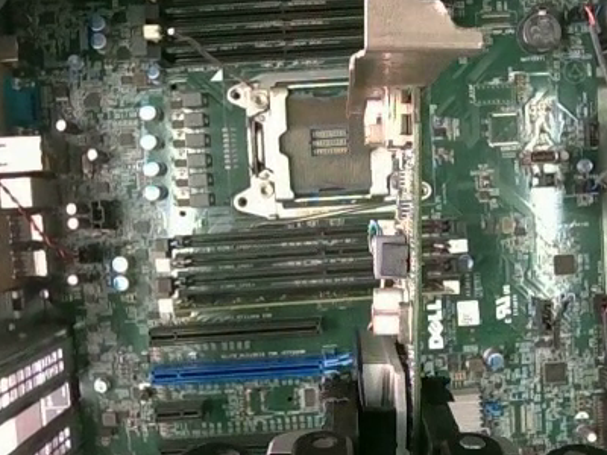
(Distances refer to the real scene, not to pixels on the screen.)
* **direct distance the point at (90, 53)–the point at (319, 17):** 0.121m
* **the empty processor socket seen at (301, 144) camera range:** 0.311m
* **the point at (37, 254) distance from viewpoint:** 0.310m
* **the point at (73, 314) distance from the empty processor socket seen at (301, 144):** 0.151m
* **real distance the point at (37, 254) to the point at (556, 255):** 0.268m
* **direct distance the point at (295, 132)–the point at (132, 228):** 0.099m
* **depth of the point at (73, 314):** 0.327m
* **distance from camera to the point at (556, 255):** 0.308m
